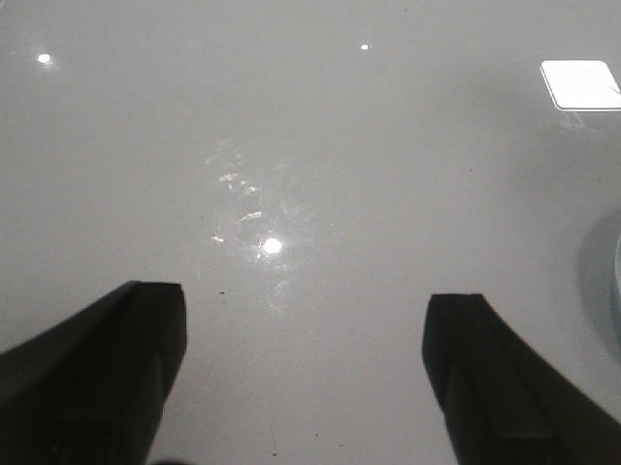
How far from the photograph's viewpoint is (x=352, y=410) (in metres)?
0.304

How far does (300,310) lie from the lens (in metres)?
0.341

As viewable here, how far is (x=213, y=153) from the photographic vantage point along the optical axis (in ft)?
1.388

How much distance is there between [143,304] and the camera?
9.8 centimetres

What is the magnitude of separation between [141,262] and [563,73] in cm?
44.1

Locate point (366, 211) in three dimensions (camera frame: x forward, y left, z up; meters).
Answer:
(0.389, -0.045, 0.000)

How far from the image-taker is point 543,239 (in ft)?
1.232

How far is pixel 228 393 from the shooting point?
0.309 metres

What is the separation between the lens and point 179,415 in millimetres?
301

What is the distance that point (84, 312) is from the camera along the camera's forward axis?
0.298 feet

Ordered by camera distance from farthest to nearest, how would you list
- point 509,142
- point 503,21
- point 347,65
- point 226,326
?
point 503,21, point 347,65, point 509,142, point 226,326

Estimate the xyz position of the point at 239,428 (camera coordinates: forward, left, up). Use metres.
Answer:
(0.297, 0.045, -0.135)

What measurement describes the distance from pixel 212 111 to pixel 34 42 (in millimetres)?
224

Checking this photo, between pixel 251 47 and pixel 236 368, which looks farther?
pixel 251 47

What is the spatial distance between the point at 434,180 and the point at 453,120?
0.077 m

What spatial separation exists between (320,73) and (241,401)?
1.057ft

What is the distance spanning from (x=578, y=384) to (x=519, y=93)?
27.7 centimetres

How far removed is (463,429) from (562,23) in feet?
1.874

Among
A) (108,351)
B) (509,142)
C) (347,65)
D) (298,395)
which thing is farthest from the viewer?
(347,65)

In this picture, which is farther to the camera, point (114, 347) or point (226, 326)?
point (226, 326)

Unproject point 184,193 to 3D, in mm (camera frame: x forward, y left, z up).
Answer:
(398, 106, 15)

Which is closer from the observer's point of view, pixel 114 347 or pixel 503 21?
pixel 114 347

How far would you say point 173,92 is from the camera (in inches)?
18.38
